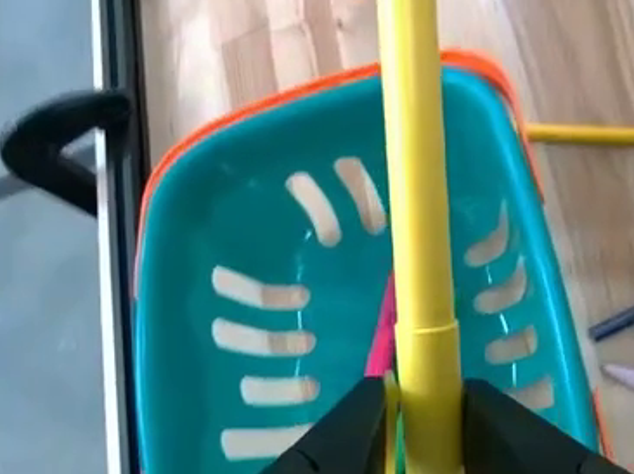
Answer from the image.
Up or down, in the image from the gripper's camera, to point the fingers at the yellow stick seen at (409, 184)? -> In the camera picture, the vertical way to aim at the yellow stick seen at (409, 184) is up.
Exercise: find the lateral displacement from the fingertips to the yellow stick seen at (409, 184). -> The left/right displacement of the yellow stick seen at (409, 184) relative to the tool tip is 0.5 centimeters to the left.
